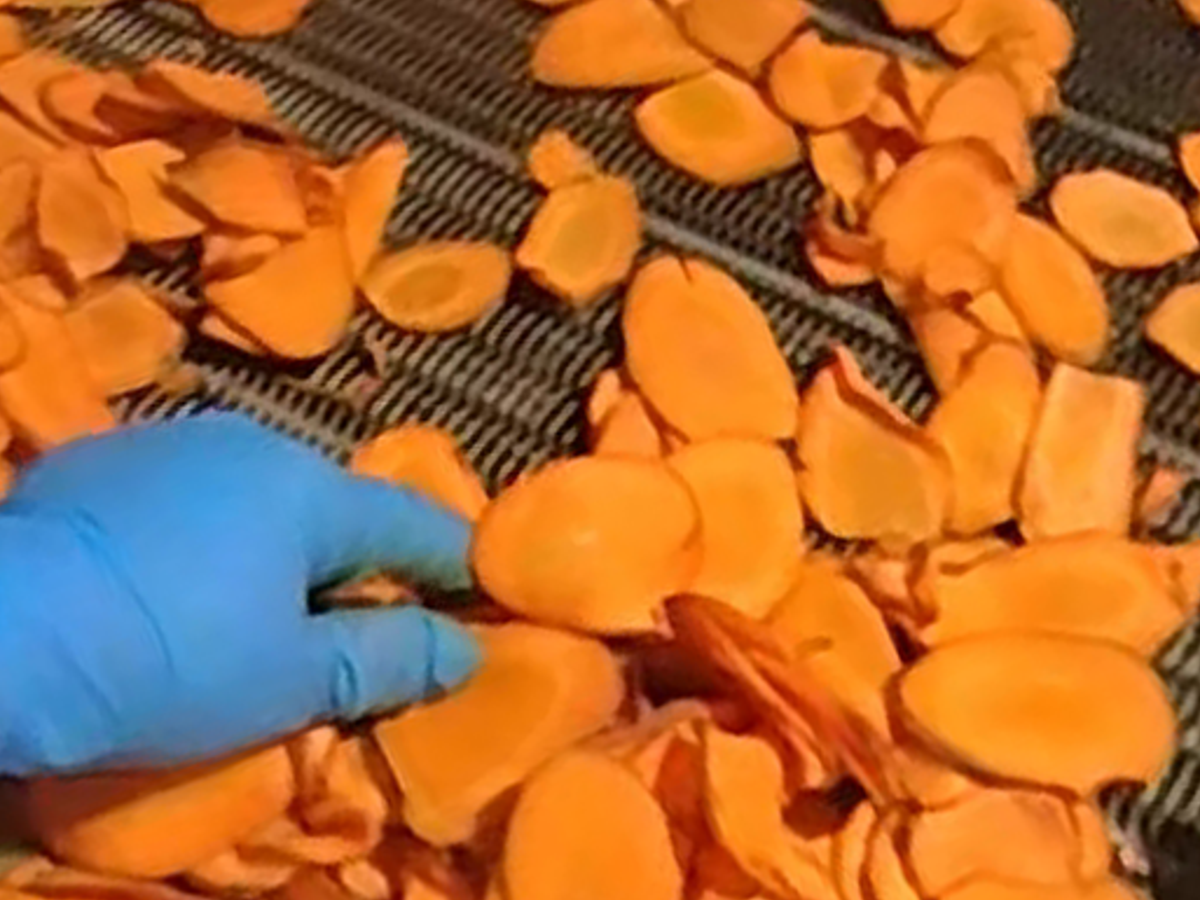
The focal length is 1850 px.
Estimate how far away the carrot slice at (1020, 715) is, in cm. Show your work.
Endpoints: (896, 684), (1177, 734)
Actual size ≈ 7.0 cm
Size in the image = √((1177 - 896)² + (734 - 684)²) = 285 px
Depth = focal length × actual size / size in the image = 1850 × 7.0 / 285 = 45.4 cm
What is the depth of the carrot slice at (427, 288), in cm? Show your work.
Endpoints: (361, 290), (510, 280)
Actual size ≈ 4.4 cm
Size in the image = √((510 - 361)² + (290 - 280)²) = 149 px
Depth = focal length × actual size / size in the image = 1850 × 4.4 / 149 = 54.6 cm
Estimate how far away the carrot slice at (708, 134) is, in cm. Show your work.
Endpoints: (671, 83), (762, 180)
Actual size ≈ 4.2 cm
Size in the image = √((762 - 671)² + (180 - 83)²) = 133 px
Depth = focal length × actual size / size in the image = 1850 × 4.2 / 133 = 58.4 cm
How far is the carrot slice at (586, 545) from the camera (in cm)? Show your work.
Endpoints: (473, 545), (698, 545)
Actual size ≈ 5.4 cm
Size in the image = 698 - 473 = 225 px
Depth = focal length × actual size / size in the image = 1850 × 5.4 / 225 = 44.4 cm
